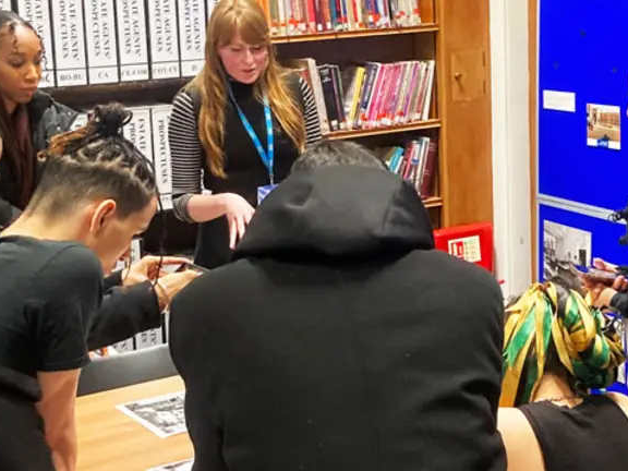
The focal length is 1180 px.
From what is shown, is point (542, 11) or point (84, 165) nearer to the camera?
point (84, 165)

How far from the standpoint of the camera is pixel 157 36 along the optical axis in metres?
4.38

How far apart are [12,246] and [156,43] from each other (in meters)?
2.54

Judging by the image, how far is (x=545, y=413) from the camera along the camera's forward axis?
168cm

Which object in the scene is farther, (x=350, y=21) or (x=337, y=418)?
(x=350, y=21)

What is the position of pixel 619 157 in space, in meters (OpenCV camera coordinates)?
(1.15, -0.29, 4.41)

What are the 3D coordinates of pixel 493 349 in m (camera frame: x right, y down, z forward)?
(0.23, 0.14, 1.47)

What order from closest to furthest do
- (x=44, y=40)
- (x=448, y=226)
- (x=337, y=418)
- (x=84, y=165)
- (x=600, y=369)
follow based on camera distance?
1. (x=337, y=418)
2. (x=600, y=369)
3. (x=84, y=165)
4. (x=44, y=40)
5. (x=448, y=226)

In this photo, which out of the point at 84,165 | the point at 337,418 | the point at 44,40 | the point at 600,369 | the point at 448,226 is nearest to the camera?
the point at 337,418

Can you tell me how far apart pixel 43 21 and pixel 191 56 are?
582 millimetres

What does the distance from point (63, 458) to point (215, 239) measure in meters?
1.60

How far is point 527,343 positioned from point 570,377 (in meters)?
0.08

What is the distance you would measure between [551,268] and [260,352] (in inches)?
142

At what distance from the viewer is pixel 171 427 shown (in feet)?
9.03

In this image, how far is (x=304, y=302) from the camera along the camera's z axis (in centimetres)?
143

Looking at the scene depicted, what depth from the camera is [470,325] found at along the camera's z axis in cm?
145

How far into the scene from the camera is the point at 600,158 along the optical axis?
4.52 metres

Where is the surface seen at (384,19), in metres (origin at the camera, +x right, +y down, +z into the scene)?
(0.29, -0.90, 4.94)

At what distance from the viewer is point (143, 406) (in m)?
2.90

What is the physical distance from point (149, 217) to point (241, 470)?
1.04 meters

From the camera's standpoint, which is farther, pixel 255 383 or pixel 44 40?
pixel 44 40

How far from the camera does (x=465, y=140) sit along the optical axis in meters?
5.21

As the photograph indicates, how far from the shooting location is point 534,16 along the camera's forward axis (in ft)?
16.9
